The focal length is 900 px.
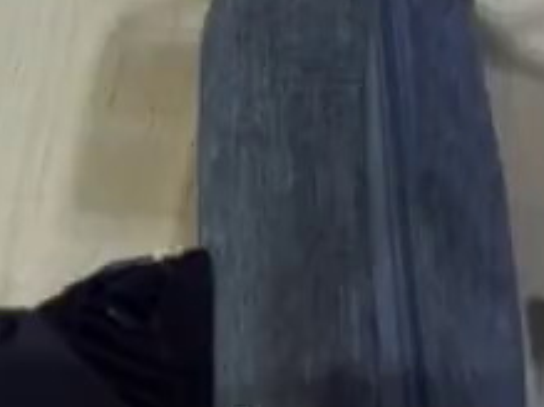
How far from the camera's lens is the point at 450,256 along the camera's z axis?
20.8 cm

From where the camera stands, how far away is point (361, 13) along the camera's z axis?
23.5 cm

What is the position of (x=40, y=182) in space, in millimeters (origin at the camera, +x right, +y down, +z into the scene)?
(-77, -7, 296)

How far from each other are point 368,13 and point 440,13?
24 millimetres

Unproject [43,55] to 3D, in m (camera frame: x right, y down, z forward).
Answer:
(-0.080, -0.052, 0.313)

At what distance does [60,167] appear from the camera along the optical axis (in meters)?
0.299

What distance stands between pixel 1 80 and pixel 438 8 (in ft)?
0.499

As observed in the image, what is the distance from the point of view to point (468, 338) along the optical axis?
0.201m

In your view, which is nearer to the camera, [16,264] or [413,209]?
[413,209]

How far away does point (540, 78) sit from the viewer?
31.5cm

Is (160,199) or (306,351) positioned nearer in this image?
(306,351)

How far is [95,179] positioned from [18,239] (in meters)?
0.032

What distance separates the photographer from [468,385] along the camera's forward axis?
19.3 centimetres

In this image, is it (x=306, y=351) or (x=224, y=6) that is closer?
(x=306, y=351)

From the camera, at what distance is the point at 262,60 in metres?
0.241

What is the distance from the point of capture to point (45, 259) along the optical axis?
28.8cm
